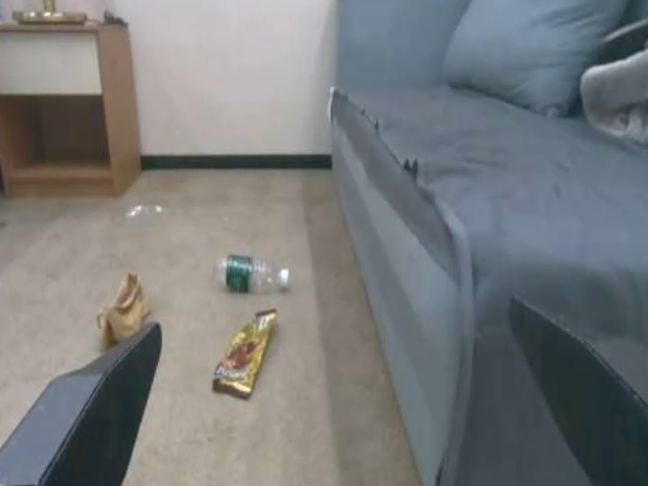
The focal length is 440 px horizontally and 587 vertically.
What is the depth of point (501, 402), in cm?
41.3
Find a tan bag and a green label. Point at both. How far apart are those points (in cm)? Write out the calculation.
Tan bag: pixel (125, 315), depth ≈ 87.2 cm
Green label: pixel (241, 266), depth ≈ 102.4 cm
Gap across the image ≈ 22.3 cm
Depth gap = 102.4 - 87.2 = 15.2 cm
Straight-line distance = sqrt(gap across the image^2 + depth gap^2) = sqrt(22.3^2 + 15.2^2) = 27.0 cm
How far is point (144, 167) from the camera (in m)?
1.881
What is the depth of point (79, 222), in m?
1.391
